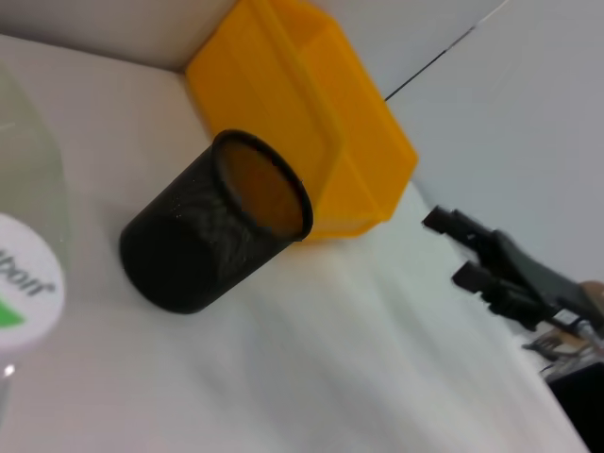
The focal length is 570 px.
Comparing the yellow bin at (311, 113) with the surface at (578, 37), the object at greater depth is the surface at (578, 37).
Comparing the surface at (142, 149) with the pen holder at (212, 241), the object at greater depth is the surface at (142, 149).
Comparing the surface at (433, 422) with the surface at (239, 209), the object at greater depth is the surface at (433, 422).
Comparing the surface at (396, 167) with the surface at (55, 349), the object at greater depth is the surface at (396, 167).
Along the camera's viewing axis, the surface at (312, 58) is 62 centimetres out.
